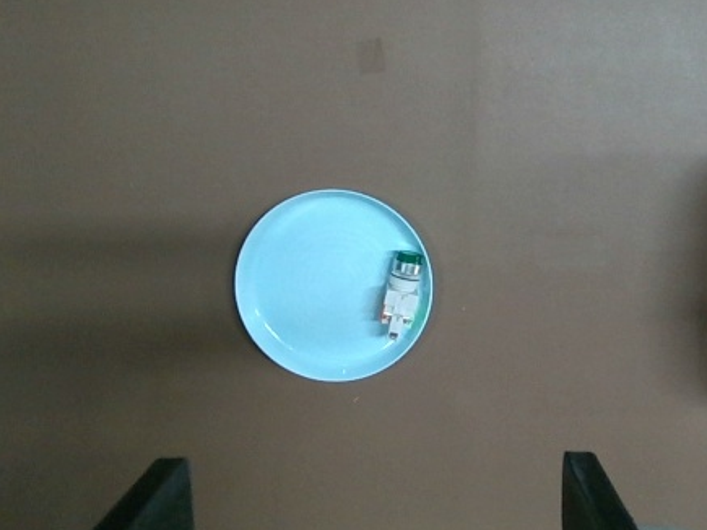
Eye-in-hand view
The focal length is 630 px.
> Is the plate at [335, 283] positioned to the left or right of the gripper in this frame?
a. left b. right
a. left
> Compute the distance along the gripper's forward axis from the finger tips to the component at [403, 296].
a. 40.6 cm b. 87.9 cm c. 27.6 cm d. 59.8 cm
a. 40.6 cm
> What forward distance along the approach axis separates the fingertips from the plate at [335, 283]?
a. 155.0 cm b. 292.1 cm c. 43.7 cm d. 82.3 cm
c. 43.7 cm
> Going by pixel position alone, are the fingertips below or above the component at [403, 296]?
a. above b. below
b. below
